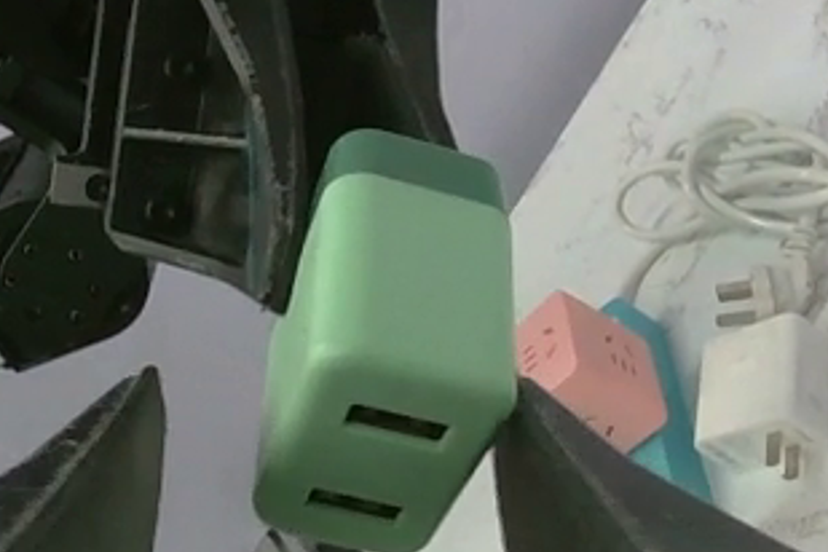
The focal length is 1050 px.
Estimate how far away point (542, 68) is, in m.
0.87
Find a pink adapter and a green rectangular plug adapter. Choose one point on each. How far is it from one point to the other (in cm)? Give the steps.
Pink adapter: at (580, 355), depth ≈ 48.1 cm
Green rectangular plug adapter: at (389, 395), depth ≈ 12.5 cm
Gap in the image plane ≈ 10.8 cm
Depth gap = 48.1 − 12.5 = 35.6 cm
Total distance = √(gap in the image plane² + depth gap²) = √(10.8² + 35.6²) = 37.2 cm
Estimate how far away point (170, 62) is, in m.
0.21
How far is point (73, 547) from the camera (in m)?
0.09
